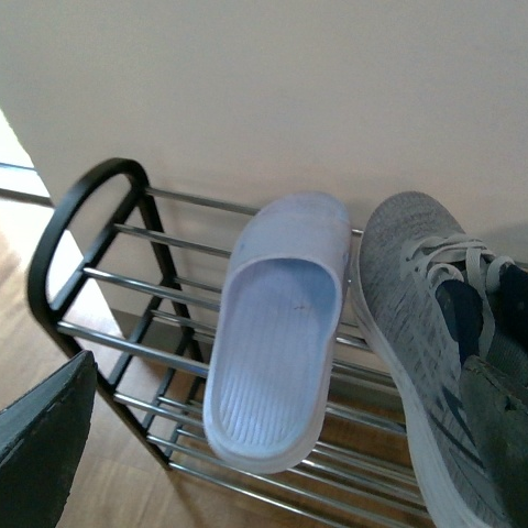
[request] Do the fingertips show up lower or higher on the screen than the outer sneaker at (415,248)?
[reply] The fingertips are lower in the frame.
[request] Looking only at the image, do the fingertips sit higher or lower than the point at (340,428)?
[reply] In the image, the fingertips appear higher than the point at (340,428).
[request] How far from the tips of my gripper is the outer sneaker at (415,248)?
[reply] 8 inches away.
